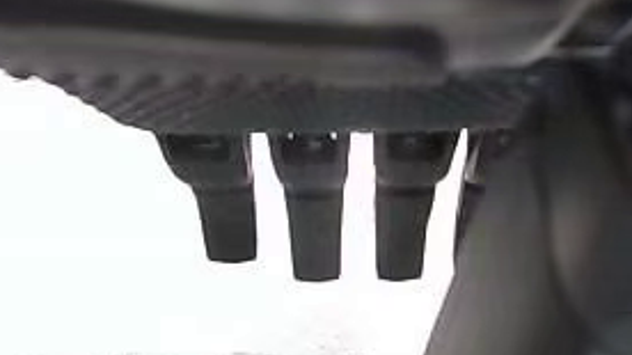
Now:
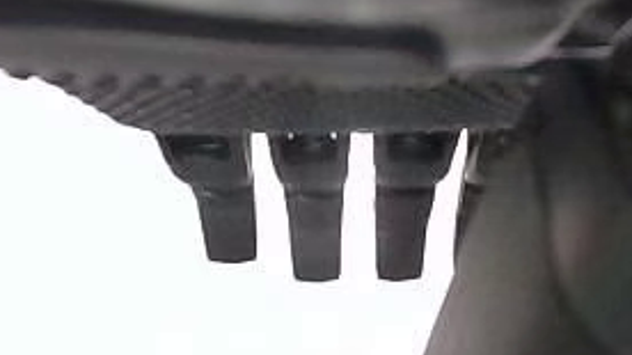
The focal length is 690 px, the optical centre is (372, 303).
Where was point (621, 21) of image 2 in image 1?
on the gripper
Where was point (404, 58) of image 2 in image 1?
on the gripper
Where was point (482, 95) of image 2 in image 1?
on the gripper
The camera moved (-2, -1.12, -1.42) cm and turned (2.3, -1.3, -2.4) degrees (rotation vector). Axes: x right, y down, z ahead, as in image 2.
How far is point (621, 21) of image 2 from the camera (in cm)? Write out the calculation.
Same point in image 1: it moves with the camera, so can't triangulate
Depth by eye ~ 5.2 cm
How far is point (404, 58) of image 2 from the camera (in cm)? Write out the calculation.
Same point in image 1: it moves with the camera, so can't triangulate
Depth by eye ~ 5.5 cm
